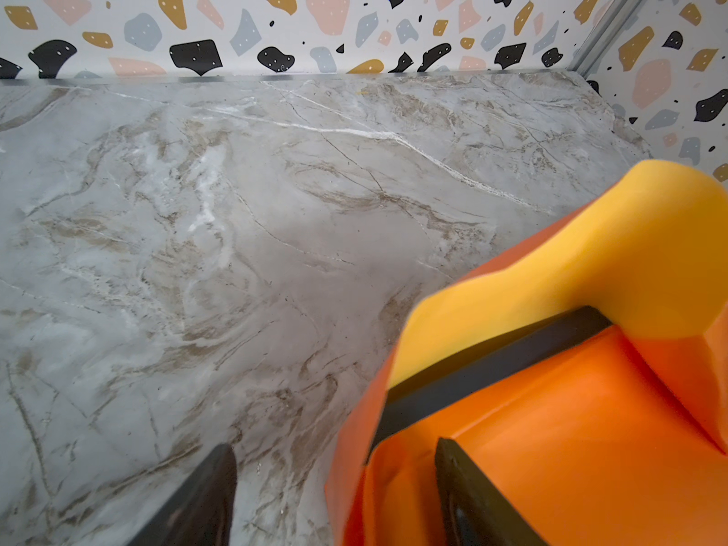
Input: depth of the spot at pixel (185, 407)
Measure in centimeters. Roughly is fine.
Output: About 19 cm.
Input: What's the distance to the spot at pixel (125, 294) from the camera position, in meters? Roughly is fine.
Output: About 0.22 m.
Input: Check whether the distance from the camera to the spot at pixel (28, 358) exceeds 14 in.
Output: No.
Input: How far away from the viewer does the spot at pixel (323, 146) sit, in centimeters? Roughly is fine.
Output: About 35 cm.
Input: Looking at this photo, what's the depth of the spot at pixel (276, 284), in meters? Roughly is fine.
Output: About 0.25 m.
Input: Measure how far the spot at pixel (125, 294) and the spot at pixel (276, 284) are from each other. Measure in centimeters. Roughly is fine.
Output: About 11 cm.
